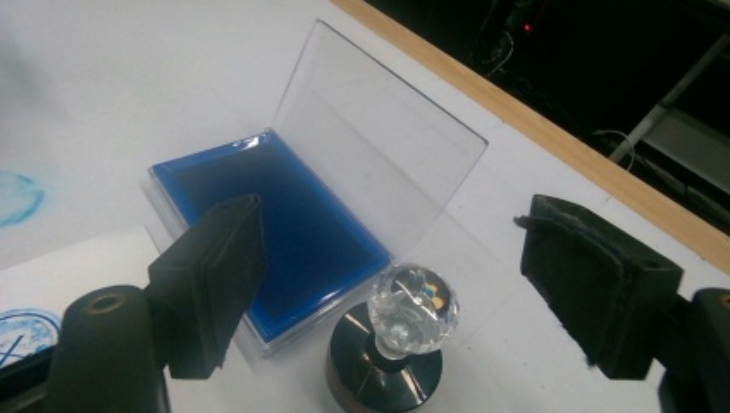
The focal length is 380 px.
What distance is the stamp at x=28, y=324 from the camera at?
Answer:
168 millimeters
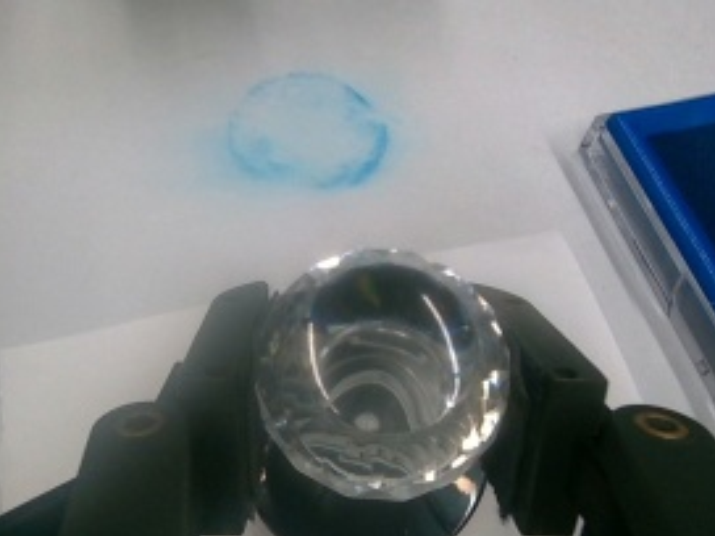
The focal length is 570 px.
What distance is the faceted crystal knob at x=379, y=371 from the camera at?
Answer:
88 millimeters
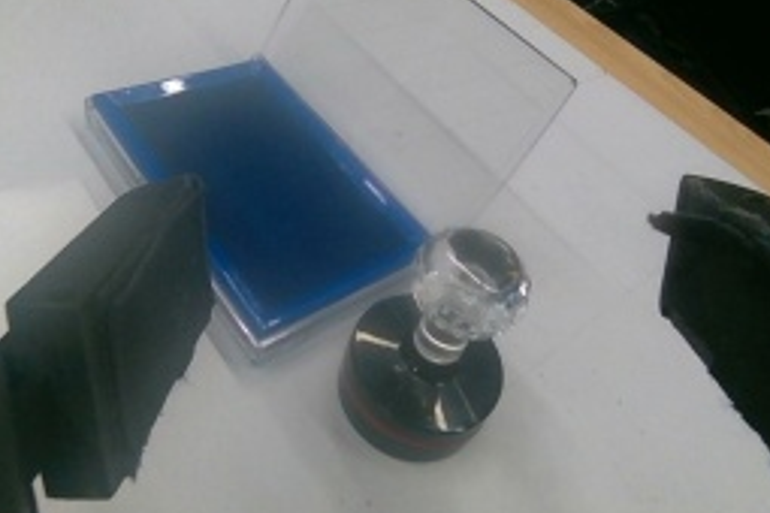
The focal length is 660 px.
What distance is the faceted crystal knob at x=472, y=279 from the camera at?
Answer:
178 millimeters
